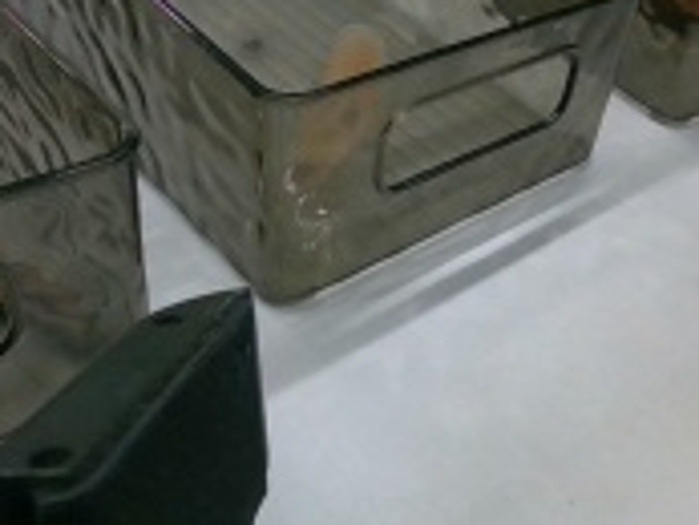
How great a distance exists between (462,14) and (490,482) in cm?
21.7

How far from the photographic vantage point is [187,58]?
0.249 meters

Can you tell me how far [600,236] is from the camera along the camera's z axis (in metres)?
0.307

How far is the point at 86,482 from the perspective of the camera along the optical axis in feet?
0.223

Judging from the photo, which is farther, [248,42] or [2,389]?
[248,42]

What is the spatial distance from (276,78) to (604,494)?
0.213 metres

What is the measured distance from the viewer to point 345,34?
0.387 metres

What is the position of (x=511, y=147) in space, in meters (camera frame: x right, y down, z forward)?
(0.055, -0.039, 0.294)

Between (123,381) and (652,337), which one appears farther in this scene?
(652,337)

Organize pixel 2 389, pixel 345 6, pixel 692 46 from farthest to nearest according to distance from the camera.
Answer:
pixel 345 6
pixel 692 46
pixel 2 389

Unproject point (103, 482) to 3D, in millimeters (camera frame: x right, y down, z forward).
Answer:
(-18, 16, 69)

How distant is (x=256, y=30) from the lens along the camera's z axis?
0.388 metres

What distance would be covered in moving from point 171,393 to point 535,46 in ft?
0.702

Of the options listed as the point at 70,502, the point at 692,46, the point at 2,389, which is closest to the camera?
the point at 70,502

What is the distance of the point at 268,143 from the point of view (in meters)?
0.232

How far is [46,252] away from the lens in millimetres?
205

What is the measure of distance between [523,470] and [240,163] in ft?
0.373

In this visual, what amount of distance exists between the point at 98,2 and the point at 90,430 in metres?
0.235

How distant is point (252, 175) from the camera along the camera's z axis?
245 millimetres

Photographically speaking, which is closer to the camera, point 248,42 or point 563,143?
point 563,143

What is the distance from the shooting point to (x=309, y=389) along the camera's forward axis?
252 mm

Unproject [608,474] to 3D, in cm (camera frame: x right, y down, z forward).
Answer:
(7.2, 5.9, 23.3)

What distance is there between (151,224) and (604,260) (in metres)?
0.151
